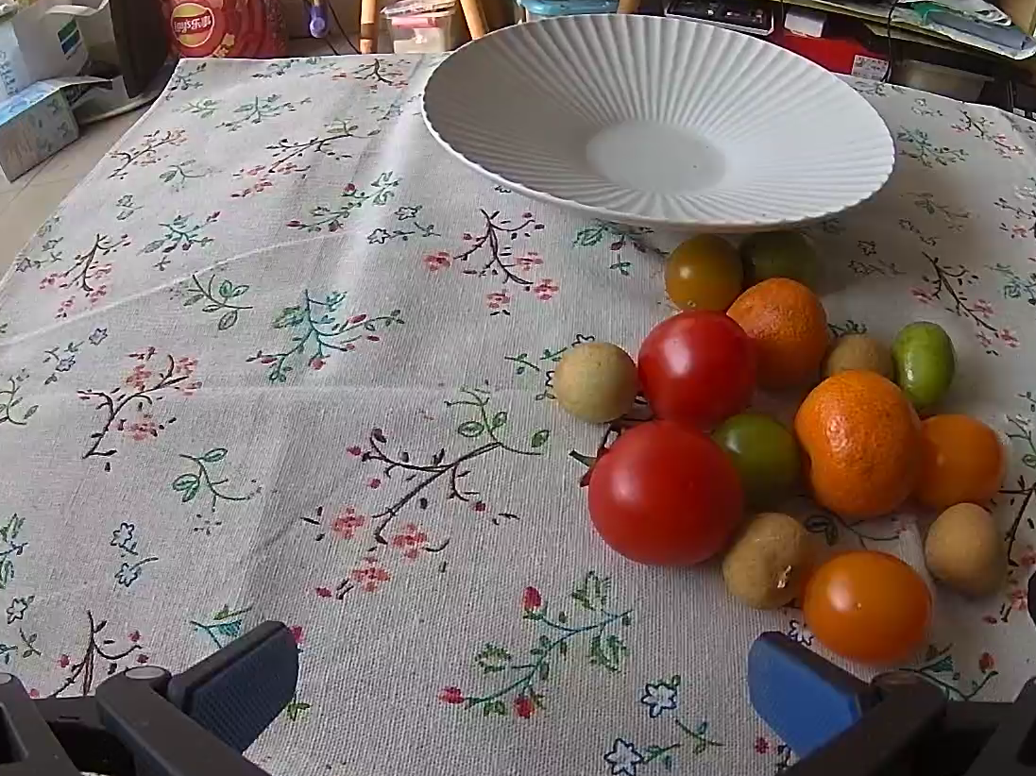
If the arm must stay on the far side of the red tomato at 662,492 from the orange tomato at 866,607, which side of the red tomato at 662,492 should it be on, right or left?
A. left
B. right
A
Cropping away the half of the image without the small tan fruit at 966,551, which half would be kept, left or right?
A. right
B. left
A
If the small tan fruit at 966,551 were knocked directly away from the red tomato at 662,492, would it slide toward the right or left edge of the picture?
A. right
B. left
A
Which side of the orange tomato at 866,607 would you tap to send it away from the middle of the picture, left or right?
A. right
B. left
B
